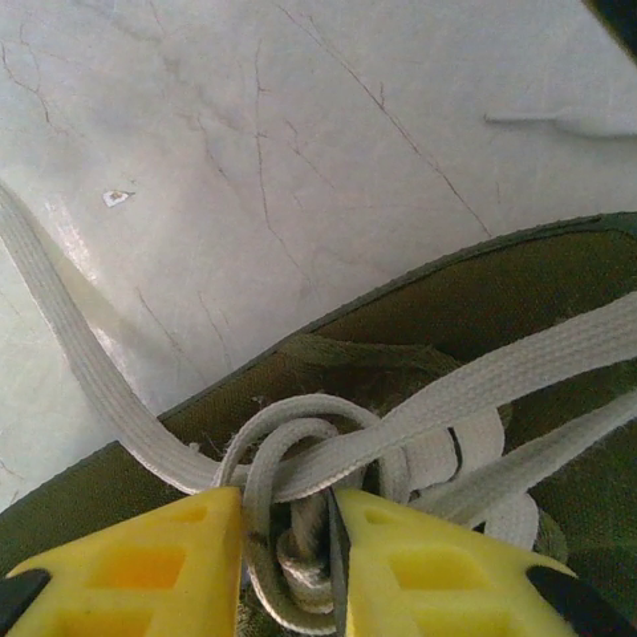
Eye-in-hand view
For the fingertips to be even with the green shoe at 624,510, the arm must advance 1.9 cm.
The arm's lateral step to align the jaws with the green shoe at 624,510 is 7.7 cm right.
